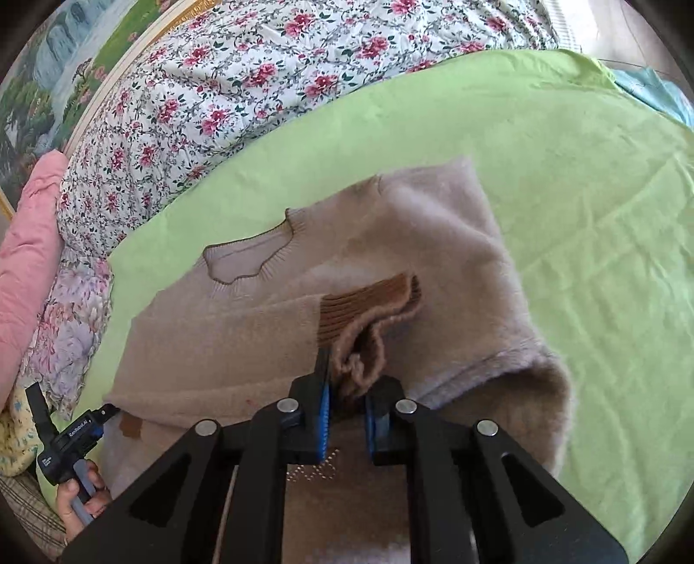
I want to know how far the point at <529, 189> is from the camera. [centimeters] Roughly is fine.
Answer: 16 cm
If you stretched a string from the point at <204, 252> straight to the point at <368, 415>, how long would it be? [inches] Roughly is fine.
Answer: 14 in
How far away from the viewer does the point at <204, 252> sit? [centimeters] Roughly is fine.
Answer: 36 cm
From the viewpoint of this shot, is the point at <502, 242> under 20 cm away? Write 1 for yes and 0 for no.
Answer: 1
